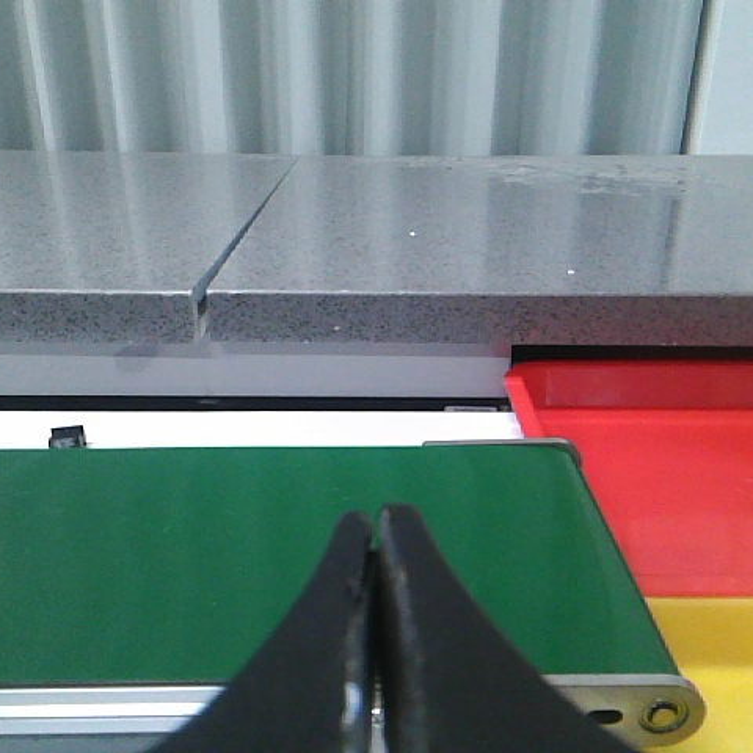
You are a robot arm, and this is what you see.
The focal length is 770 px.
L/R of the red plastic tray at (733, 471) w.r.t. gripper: right
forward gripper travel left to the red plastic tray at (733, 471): 338 millimeters
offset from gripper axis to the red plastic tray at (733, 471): right 222 millimeters, down 168 millimeters
